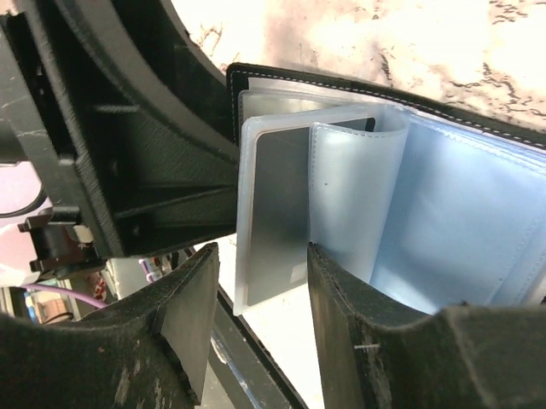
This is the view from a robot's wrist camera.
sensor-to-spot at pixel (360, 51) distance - 14.3 cm.
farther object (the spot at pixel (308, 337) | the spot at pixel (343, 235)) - The spot at pixel (308, 337).
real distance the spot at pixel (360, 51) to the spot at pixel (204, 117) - 7.9 cm.
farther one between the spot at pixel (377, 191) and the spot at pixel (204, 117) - The spot at pixel (204, 117).
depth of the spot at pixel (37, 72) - 10.0 cm.
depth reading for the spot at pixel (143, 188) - 13.0 cm.
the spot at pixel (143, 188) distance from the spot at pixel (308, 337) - 16.2 cm.
